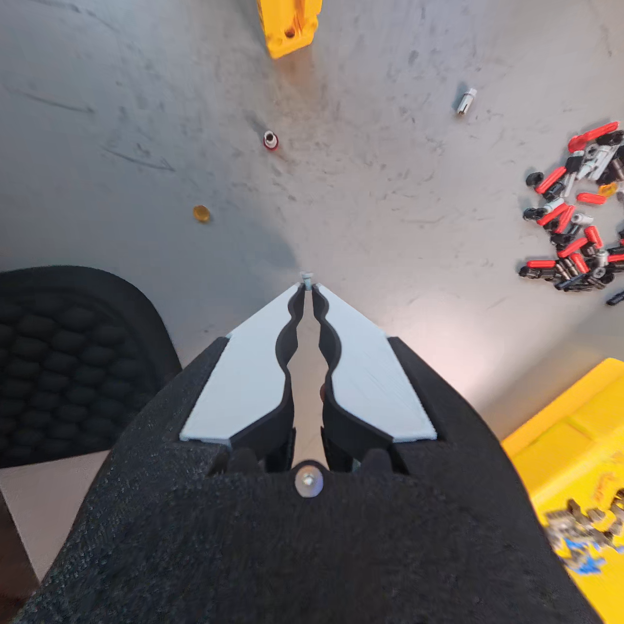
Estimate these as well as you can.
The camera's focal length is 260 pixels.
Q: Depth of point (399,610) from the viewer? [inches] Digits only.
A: 1.5
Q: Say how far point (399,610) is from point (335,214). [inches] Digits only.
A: 6.0
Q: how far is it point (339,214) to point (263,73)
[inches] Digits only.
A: 3.0
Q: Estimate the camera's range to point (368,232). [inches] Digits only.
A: 6.2
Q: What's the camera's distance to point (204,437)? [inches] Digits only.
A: 2.5
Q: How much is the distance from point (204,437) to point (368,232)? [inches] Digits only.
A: 5.4
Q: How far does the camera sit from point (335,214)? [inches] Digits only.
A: 6.0
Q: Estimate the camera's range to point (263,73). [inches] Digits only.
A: 5.0
